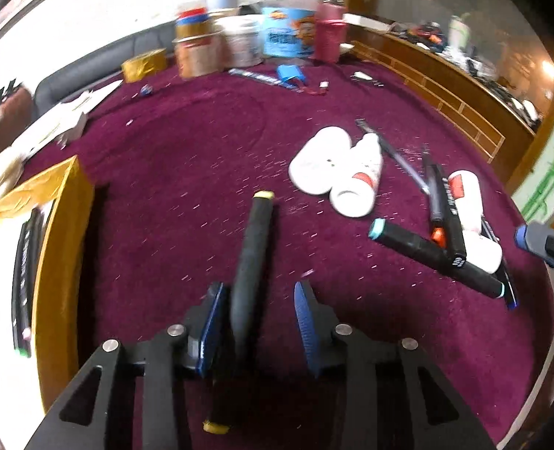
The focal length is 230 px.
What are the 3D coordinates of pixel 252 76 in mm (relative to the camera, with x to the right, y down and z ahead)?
(-35, -237, 303)

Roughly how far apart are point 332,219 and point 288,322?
79 millimetres

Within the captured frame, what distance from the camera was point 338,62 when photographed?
0.384 m

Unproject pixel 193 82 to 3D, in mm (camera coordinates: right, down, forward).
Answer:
(-132, -237, 302)

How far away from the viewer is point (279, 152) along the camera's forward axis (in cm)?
19.9

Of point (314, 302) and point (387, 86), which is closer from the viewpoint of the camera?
point (314, 302)

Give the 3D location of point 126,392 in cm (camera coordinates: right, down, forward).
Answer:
(-4.9, 5.6, 4.7)

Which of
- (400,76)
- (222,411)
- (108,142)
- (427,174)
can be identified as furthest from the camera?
(400,76)

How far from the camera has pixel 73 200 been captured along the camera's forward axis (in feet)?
0.410

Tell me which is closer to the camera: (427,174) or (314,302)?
(314,302)

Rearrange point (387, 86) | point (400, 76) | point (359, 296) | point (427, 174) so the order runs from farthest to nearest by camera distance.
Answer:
point (400, 76), point (387, 86), point (427, 174), point (359, 296)

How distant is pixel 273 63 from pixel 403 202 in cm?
35.6

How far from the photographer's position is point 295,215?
16.0 cm

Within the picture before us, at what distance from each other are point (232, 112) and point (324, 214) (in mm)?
172

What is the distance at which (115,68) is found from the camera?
83.2 cm

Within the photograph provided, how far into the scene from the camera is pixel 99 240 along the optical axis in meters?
0.137

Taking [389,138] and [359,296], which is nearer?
[359,296]

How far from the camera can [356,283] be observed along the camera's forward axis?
0.434 ft

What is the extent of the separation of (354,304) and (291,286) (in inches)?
1.59

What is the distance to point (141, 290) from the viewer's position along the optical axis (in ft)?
0.394

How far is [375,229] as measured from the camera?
0.470ft

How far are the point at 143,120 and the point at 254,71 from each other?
0.684ft

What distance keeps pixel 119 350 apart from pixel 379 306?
0.136 meters
